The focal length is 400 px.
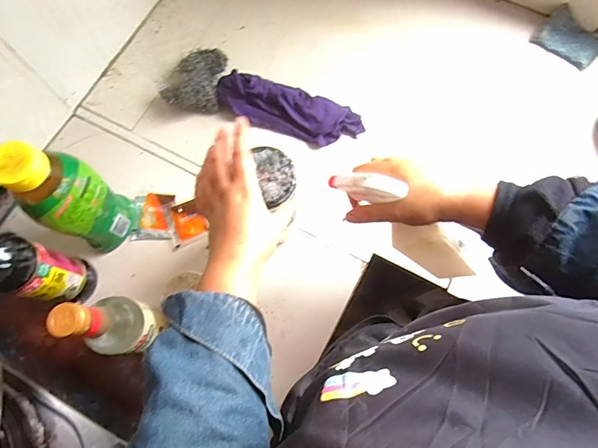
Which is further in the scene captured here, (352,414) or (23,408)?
(23,408)

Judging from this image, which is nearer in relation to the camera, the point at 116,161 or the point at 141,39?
the point at 116,161

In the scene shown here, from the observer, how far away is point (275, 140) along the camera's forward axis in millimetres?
676

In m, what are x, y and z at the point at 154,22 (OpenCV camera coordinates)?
(-0.278, -0.387, 0.763)

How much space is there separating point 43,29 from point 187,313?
54.2cm

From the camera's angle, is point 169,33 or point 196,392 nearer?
point 196,392

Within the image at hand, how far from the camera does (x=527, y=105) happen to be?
2.317 feet

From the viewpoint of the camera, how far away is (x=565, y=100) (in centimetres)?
67.8

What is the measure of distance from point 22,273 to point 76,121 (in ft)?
1.14

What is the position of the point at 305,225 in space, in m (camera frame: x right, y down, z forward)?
(0.010, 0.002, 0.631)

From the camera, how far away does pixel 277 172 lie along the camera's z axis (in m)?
0.46

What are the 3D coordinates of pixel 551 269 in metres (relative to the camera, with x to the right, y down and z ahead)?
(0.217, 0.039, 0.342)

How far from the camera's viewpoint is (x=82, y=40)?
669 millimetres

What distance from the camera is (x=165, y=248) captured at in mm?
622

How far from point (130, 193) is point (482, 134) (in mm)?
640

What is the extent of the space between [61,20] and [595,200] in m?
0.74

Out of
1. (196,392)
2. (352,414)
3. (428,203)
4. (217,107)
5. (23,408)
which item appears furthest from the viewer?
(217,107)

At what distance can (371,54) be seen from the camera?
2.494ft

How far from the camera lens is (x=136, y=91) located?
716mm

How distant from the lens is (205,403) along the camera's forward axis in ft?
0.93

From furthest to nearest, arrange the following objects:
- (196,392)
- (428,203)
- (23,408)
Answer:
(23,408) → (428,203) → (196,392)

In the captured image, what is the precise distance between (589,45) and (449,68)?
0.724 ft

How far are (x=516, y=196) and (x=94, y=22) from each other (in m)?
0.71
